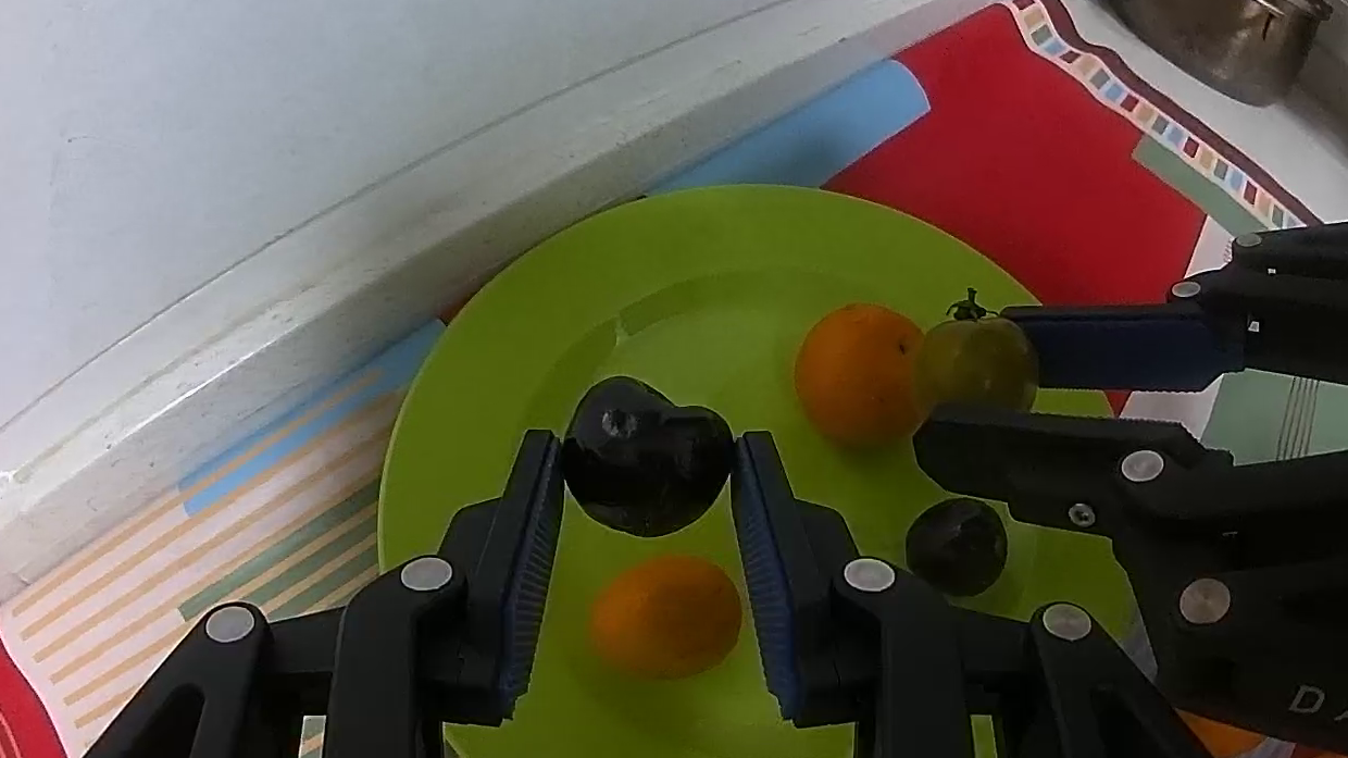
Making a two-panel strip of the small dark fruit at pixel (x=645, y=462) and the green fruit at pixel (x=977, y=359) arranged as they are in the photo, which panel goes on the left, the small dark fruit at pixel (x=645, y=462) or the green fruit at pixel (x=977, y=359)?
the small dark fruit
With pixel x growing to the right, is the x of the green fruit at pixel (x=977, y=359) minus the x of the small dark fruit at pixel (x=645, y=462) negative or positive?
positive
